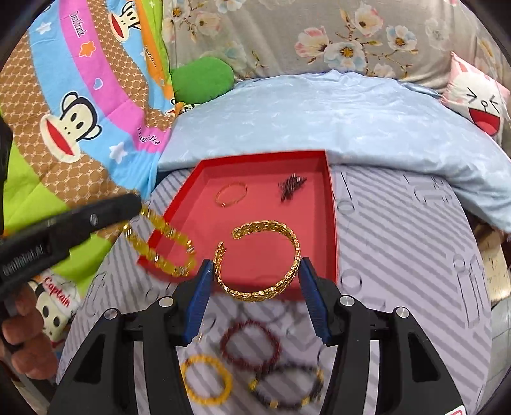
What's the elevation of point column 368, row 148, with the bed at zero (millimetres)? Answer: 31
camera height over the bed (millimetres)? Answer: 216
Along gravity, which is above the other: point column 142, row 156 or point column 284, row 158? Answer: point column 142, row 156
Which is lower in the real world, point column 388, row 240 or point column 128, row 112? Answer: point column 388, row 240
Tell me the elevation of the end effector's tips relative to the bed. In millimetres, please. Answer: 99
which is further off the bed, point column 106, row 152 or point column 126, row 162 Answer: point column 106, row 152
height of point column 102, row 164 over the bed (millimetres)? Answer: 120
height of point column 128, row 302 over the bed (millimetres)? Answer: 0
